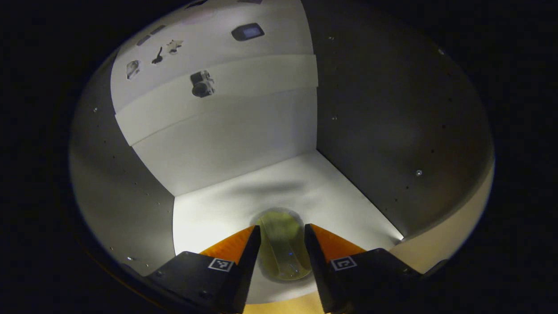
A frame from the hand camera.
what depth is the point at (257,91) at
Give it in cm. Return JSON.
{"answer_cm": 20.4}
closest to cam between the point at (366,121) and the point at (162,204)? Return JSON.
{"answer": "point at (366,121)"}
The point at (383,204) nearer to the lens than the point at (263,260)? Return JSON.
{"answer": false}
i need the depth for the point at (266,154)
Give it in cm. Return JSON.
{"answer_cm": 29.5}
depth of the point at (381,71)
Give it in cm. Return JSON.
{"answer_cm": 9.8}
